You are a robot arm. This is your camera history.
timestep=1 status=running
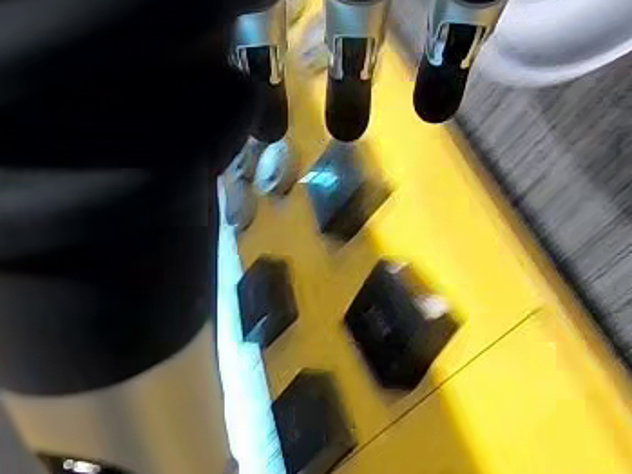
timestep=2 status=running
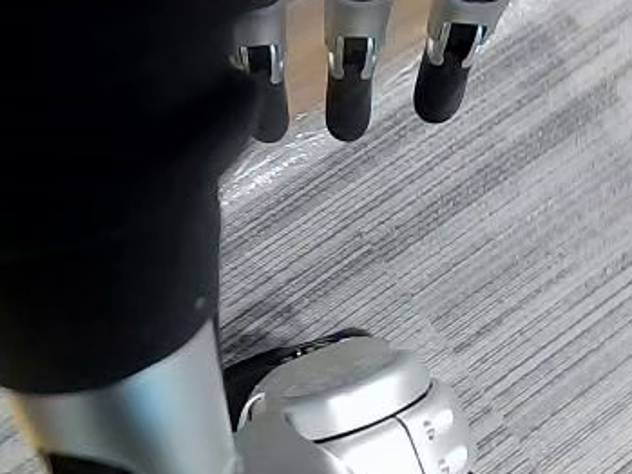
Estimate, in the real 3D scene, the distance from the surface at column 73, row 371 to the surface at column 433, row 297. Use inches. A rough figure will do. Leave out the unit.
20
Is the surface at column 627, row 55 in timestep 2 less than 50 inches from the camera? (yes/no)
yes
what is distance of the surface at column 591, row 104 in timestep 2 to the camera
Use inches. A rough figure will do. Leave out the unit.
24
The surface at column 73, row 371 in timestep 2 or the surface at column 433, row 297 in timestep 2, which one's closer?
surface at column 73, row 371 in timestep 2
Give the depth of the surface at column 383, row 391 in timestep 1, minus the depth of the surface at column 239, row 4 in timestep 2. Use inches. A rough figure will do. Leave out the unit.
20
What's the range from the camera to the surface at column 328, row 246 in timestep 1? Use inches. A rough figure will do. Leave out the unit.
28
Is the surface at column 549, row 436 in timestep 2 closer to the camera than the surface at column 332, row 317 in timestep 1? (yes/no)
yes
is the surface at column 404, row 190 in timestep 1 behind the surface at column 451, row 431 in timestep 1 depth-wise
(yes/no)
yes
